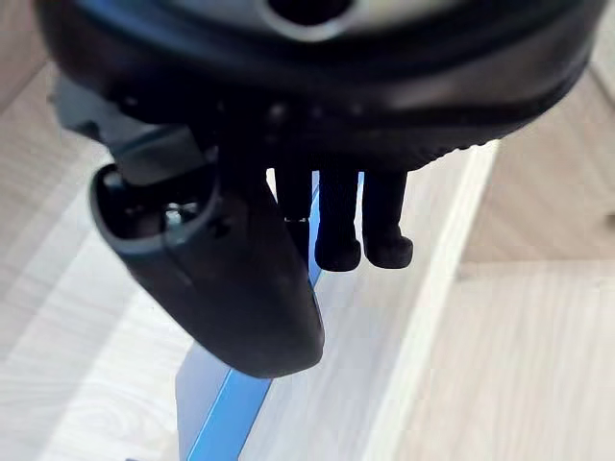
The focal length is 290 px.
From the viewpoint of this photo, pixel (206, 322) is three inches away.
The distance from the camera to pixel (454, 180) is six inches.
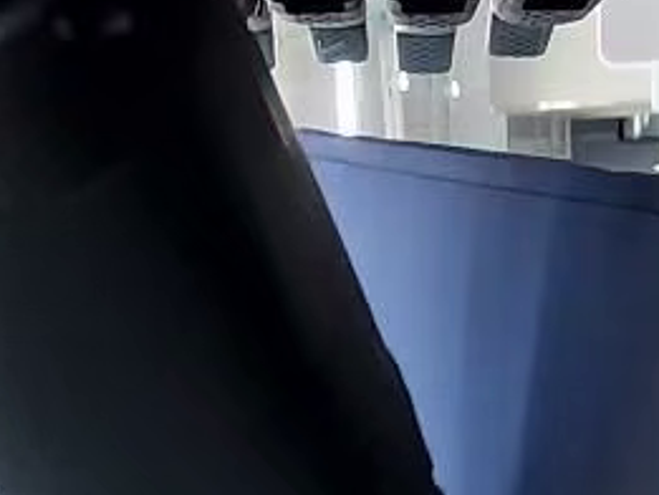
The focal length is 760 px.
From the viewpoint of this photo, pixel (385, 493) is three inches away.
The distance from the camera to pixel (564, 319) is five inches.
